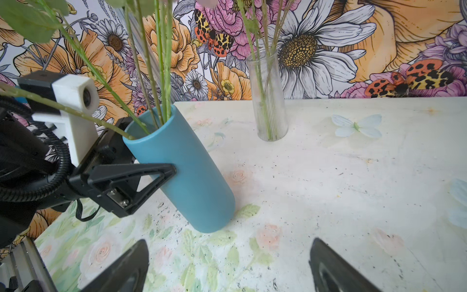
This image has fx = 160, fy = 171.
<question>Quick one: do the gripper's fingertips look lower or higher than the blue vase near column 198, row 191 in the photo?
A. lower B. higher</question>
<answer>A.</answer>
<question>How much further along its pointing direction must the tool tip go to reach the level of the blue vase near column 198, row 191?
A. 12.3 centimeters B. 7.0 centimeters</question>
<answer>A.</answer>
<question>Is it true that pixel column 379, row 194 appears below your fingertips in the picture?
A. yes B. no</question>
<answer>B.</answer>
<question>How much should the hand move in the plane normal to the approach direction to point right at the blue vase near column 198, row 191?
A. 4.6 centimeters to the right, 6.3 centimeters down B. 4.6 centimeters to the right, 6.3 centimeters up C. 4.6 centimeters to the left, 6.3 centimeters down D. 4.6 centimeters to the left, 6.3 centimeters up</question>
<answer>C.</answer>
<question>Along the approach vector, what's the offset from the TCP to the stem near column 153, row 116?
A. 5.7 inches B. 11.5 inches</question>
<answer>A.</answer>
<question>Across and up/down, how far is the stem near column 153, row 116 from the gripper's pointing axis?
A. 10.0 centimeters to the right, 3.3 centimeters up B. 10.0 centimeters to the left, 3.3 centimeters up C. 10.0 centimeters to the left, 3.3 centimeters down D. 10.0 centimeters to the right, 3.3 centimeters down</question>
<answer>B.</answer>
